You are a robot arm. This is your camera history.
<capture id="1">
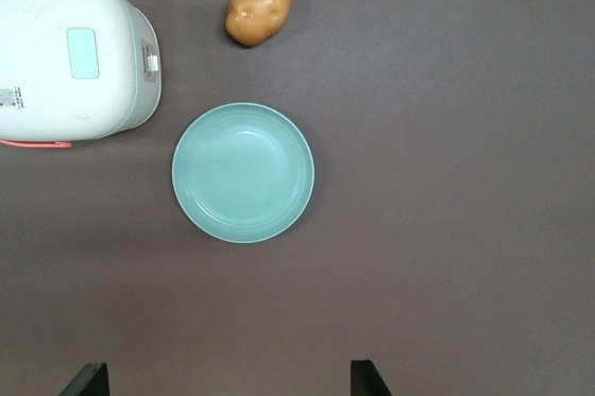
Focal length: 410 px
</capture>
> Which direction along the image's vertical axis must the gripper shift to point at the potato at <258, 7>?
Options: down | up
up
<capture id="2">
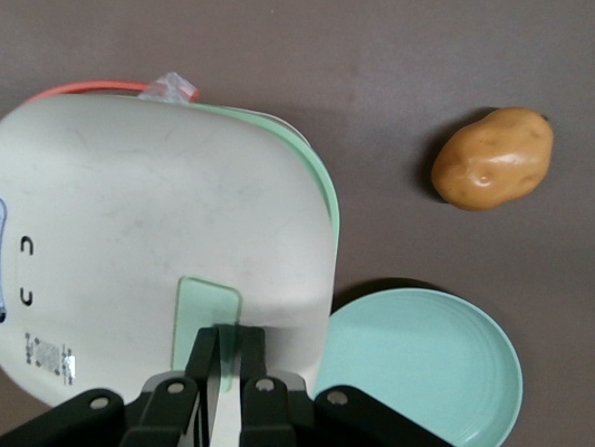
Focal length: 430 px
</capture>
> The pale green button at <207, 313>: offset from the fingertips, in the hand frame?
0.4 inches left, 0.4 inches up, 0.0 inches forward
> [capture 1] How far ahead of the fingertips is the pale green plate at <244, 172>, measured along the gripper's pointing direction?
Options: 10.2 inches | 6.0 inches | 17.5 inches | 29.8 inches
17.5 inches
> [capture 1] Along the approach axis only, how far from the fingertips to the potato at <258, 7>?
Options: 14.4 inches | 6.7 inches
14.4 inches
